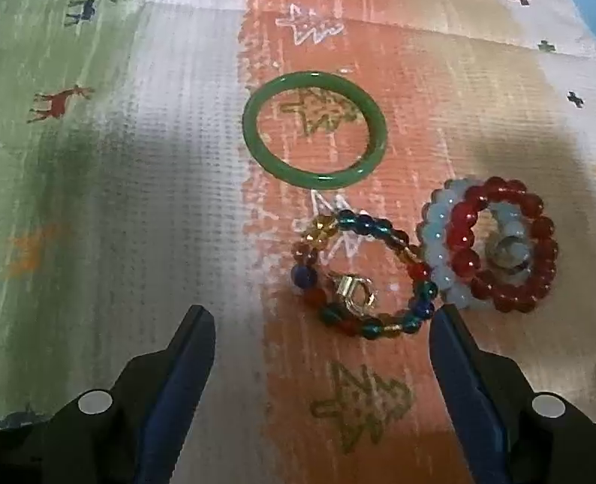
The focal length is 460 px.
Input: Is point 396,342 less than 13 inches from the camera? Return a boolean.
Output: true
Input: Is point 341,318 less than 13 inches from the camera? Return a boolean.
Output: true
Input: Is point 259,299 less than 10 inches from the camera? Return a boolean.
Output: true
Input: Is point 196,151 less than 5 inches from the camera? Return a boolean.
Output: false
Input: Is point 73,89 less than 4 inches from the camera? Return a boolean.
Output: false
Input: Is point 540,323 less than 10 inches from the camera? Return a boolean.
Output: true
